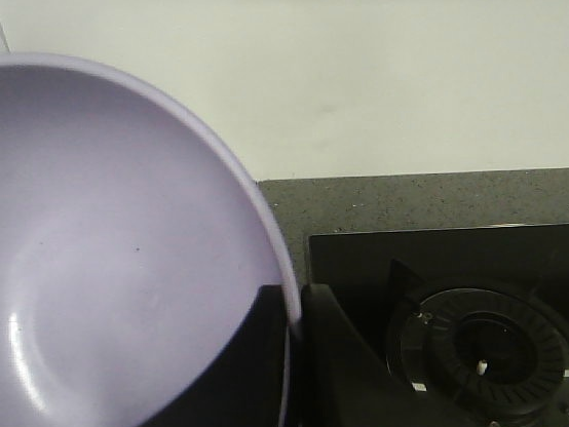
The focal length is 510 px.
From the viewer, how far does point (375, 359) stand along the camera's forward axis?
3.37 inches

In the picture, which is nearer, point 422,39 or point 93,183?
point 93,183

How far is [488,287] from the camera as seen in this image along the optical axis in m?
0.493

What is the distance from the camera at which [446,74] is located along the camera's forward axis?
543mm

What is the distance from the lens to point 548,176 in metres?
0.625

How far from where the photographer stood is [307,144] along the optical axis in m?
0.604

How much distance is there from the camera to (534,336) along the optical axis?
0.430 m

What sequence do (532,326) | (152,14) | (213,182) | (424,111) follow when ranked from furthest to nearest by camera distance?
1. (424,111)
2. (152,14)
3. (532,326)
4. (213,182)

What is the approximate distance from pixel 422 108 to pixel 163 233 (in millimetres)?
472

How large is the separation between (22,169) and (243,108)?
425mm

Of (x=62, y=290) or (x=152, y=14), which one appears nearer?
(x=62, y=290)

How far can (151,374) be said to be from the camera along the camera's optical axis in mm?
163

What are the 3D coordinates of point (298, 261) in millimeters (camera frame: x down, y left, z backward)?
(51, -15, -546)

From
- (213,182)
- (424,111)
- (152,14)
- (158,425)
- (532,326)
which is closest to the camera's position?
(158,425)

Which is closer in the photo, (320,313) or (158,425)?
(158,425)

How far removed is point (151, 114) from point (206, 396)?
0.092 m

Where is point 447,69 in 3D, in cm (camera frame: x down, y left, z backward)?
(-15.5, -17.5, -53.9)

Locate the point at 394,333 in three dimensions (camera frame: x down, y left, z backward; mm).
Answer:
(109, -101, -465)

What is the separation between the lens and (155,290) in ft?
0.539

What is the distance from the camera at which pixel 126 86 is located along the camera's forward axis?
0.428ft

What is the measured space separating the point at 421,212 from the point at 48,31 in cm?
43.8

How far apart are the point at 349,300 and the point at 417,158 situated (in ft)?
0.720
